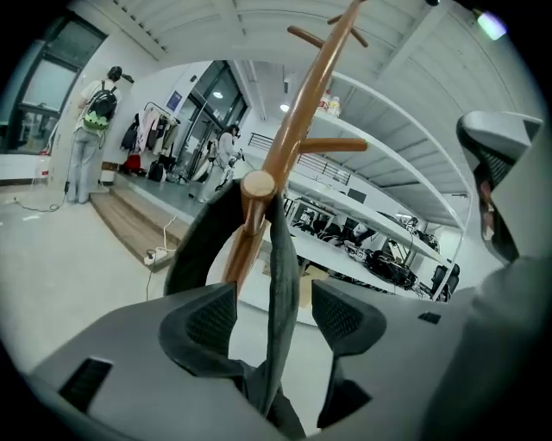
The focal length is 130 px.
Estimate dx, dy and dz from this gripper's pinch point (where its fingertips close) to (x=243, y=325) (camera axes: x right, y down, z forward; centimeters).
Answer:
(-22.5, 67.2, 62.2)

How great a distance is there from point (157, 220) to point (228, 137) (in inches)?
66.05

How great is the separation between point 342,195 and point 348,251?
62.2 cm

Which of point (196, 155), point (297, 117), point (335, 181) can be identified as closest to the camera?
point (297, 117)

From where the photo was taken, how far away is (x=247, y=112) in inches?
211.59

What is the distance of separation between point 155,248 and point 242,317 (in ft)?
3.22

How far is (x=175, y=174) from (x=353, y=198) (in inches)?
170.02

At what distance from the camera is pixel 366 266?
89.7cm

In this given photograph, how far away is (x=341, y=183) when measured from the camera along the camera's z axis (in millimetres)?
5749

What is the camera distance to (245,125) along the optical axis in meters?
5.56

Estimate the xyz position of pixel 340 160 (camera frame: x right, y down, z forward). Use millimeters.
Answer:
(613, -557, 1097)

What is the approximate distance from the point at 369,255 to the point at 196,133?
5.62 meters

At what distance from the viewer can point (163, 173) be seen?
95.29 inches

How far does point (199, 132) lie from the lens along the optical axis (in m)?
3.80

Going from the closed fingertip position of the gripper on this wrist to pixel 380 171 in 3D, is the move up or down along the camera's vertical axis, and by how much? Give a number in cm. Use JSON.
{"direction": "up", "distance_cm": 45.7}

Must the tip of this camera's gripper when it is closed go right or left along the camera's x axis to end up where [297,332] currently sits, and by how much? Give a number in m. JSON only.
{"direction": "right", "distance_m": 0.159}

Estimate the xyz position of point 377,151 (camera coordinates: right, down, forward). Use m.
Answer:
(0.651, -0.437, 0.650)

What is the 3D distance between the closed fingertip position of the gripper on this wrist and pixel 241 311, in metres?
0.98

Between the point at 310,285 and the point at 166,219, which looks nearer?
the point at 310,285

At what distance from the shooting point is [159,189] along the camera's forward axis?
1.99m

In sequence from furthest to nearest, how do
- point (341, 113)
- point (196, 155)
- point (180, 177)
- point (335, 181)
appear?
point (335, 181), point (196, 155), point (180, 177), point (341, 113)

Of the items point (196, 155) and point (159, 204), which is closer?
point (159, 204)

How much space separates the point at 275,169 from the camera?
127mm

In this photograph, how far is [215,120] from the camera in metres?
4.04

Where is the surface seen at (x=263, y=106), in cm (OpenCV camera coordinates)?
(-59.5, -567.0, 528.6)

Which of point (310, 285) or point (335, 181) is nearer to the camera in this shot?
point (310, 285)

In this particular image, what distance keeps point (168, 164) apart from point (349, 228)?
14.888 feet
